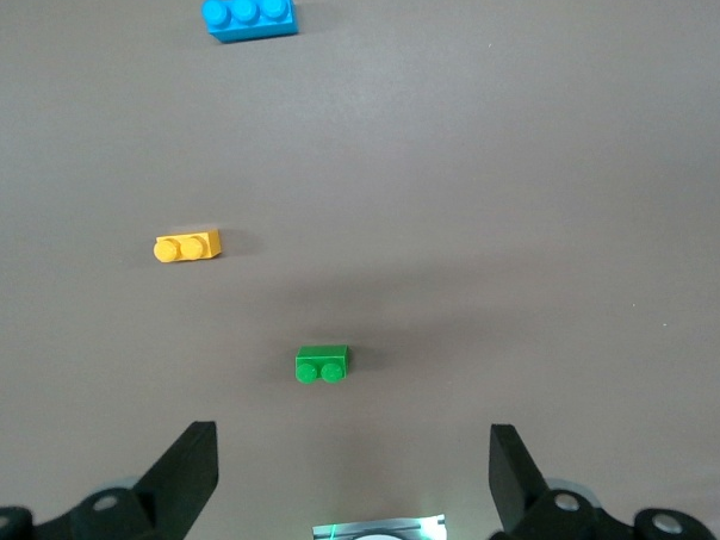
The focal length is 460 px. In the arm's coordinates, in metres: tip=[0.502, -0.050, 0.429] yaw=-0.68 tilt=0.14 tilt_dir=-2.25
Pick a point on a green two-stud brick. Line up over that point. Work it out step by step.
Green two-stud brick: at (324, 361)
Spot straight below the gripper: (376, 229)
Gap right in the picture: about -0.068 m
Gap up in the picture: about -0.156 m
Picture right, in the arm's axes = (cos(yaw), sin(yaw)) = (cos(-0.68), sin(-0.68)) = (0.778, -0.629)
Picture up, in the arm's axes = (-sin(yaw), cos(yaw)) = (0.629, 0.778)
Move = gap right * picture right + gap up * picture up = -0.068 * (0.778, -0.629) + (-0.156) * (0.629, 0.778) = (-0.151, -0.079) m
Goal = tip + move = (0.502, -0.050) + (-0.151, -0.079) = (0.351, -0.129) m
Length of the move = sqrt((-0.151)^2 + (-0.079)^2) = 0.170 m
Lined up to begin with (within 0.02 m)? 0.170 >= 0.02, so no
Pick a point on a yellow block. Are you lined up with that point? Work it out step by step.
Yellow block: at (199, 244)
Spot straight below the gripper: (376, 229)
Gap right in the picture: about -0.206 m
Gap up in the picture: about -0.005 m
Picture right, in the arm's axes = (cos(yaw), sin(yaw)) = (cos(-0.68), sin(-0.68)) = (0.778, -0.629)
Picture up, in the arm's axes = (-sin(yaw), cos(yaw)) = (0.629, 0.778)
Move = gap right * picture right + gap up * picture up = -0.206 * (0.778, -0.629) + (-0.005) * (0.629, 0.778) = (-0.163, 0.126) m
Goal = tip + move = (0.502, -0.050) + (-0.163, 0.126) = (0.339, 0.076) m
Length of the move = sqrt((-0.163)^2 + 0.126^2) = 0.206 m
Lined up (within 0.02 m)? 0.206 >= 0.02, so no
